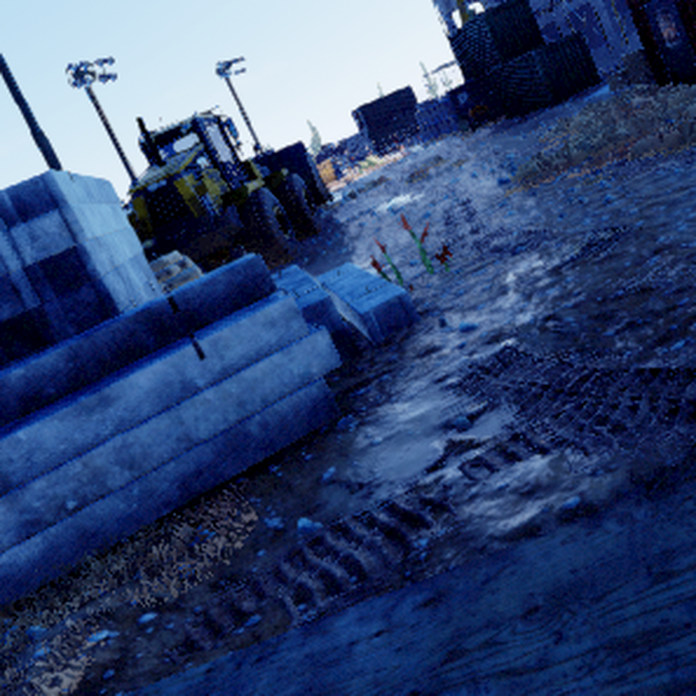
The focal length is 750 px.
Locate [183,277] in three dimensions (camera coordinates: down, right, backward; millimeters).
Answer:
(-1395, -2913, -14356)

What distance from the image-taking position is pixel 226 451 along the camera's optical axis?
662cm

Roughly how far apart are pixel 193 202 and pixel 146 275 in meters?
6.36

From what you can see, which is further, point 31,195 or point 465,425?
point 31,195

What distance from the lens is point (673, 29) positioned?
16.4 m

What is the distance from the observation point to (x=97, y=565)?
606cm

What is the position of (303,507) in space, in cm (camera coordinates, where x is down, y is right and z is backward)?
(105, -26, -550)

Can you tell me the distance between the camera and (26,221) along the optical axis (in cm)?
769

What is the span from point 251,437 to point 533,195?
7783 millimetres

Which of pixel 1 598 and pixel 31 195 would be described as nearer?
pixel 1 598

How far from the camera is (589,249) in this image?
26.0 feet

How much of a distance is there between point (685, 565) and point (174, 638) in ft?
9.75

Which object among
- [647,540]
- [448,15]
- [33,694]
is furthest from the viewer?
[448,15]

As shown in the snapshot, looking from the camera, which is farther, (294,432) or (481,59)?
(481,59)

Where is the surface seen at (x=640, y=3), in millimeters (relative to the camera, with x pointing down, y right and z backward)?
(-8711, 7390, -17074)

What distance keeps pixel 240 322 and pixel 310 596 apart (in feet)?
9.03

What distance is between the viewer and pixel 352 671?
355 centimetres

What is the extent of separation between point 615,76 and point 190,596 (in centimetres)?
2276

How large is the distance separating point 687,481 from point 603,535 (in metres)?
0.49

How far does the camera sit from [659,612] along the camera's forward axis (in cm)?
292

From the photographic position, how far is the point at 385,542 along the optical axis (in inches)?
177

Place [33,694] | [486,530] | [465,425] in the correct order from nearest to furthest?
[486,530], [33,694], [465,425]

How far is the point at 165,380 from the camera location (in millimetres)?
6469
